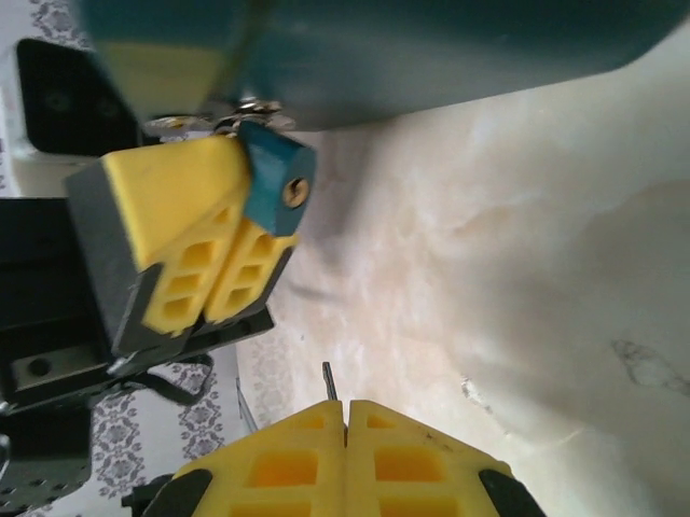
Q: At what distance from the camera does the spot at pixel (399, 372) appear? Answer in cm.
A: 15.6 cm.
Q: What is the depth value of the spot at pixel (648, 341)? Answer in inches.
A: 2.7 in.
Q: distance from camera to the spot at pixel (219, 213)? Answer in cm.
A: 11.3 cm.
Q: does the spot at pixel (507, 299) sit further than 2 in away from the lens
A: Yes.
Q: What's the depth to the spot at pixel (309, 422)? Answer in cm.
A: 8.1 cm.
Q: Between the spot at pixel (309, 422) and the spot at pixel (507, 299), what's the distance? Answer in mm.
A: 53 mm.
